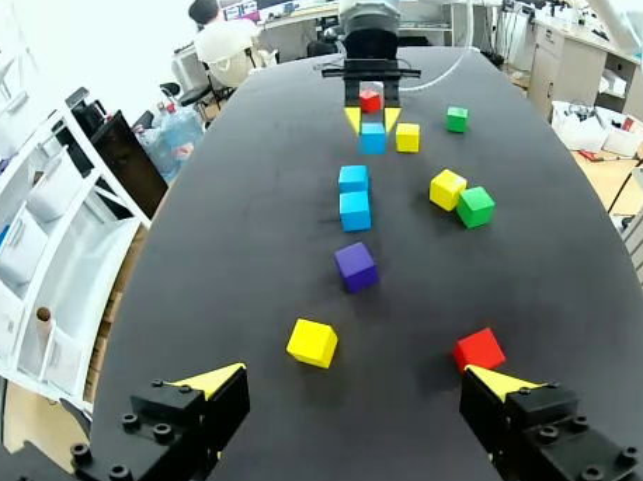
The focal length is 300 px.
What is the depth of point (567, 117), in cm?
137.1
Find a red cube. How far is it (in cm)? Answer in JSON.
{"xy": [478, 349], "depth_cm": 20.8}
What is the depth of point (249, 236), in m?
0.34
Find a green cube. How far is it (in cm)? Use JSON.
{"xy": [475, 206], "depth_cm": 28.5}
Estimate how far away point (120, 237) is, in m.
1.34
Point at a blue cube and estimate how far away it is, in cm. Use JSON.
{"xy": [354, 202], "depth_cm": 30.9}
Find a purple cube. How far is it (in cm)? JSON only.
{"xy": [357, 265], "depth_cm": 26.5}
